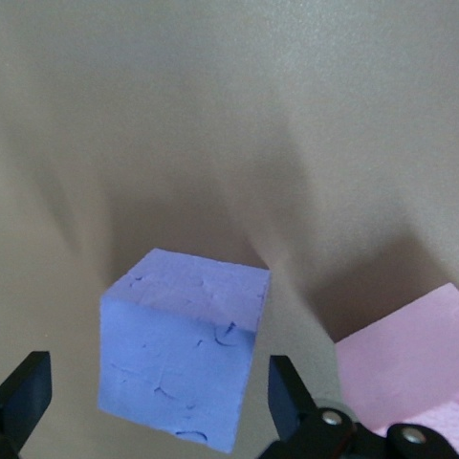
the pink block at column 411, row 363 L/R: Right
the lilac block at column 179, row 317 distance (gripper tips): 4.0 centimeters
